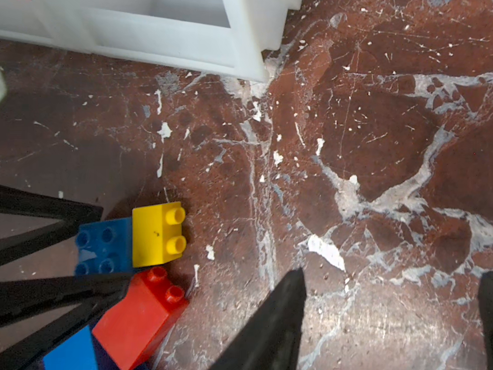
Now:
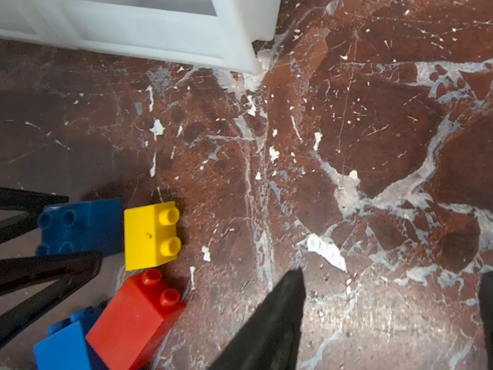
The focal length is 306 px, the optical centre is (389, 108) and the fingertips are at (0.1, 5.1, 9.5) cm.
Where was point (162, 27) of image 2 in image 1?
[176, 36]
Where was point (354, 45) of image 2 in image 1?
[357, 57]
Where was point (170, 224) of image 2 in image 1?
[176, 224]
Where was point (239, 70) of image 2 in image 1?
[248, 78]
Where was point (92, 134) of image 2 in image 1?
[100, 135]
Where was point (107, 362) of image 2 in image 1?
[113, 356]
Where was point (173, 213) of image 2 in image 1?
[179, 213]
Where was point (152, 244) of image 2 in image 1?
[159, 242]
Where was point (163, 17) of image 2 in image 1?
[178, 27]
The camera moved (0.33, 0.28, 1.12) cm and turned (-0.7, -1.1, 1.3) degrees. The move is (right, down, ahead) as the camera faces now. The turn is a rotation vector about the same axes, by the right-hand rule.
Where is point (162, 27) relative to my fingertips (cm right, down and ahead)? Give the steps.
In image 1: (176, 36)
Lens distortion: small
Corrected for the turn = (176, 36) rotated by (0.7, 1.1, -1.3) degrees = (182, 38)
Parallax in x = 182 - 162 = 20 px
Pixels from centre = 182 - 389 = -207 px
Depth = (focal length * move right - pixels from centre * move ahead) / parallax = (306 * 0.33 - (-207) * 1.12) / 20 = (100.98 - (-231.84)) / 20 = 332.82 / 20 = 16.6 cm
Right of the camera ≈ -12.3 cm
Down from the camera ≈ -4.1 cm
From the fingertips = (right, down, depth) - fingertips = (-12.3, -4.1, 16.6) - (0.1, 5.1, 9.5) = (-12.4, -9.2, 7.1) cm
Would the fingertips close on that exact spot? no
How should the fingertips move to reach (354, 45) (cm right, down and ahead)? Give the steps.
In image 1: (357, 57)
Lens distortion: small
Corrected for the turn = (357, 57) rotated by (0.7, 1.1, -1.3) degrees = (362, 54)
Parallax in y = 54 - 45 = 9 px, too small to triangulate
Depth by eye ≈ 18.8 cm
Right of the camera ≈ -2.1 cm
Down from the camera ≈ -3.6 cm
From the fingertips = (right, down, depth) - fingertips = (-2.1, -3.6, 18.8) - (0.1, 5.1, 9.5) = (-2.2, -8.7, 9.3) cm
Would the fingertips close on that exact spot? no
